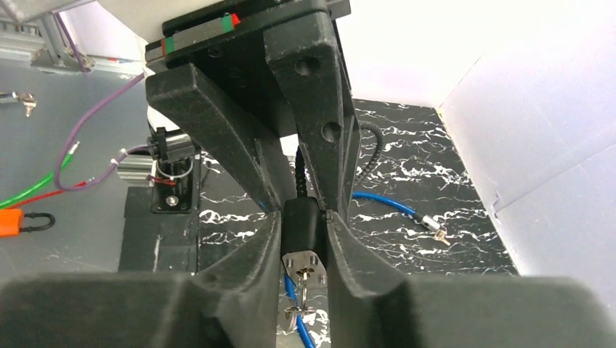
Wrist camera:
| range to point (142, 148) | 62.6cm. |
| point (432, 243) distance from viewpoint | 70.0cm. |
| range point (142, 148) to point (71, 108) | 17.1cm. |
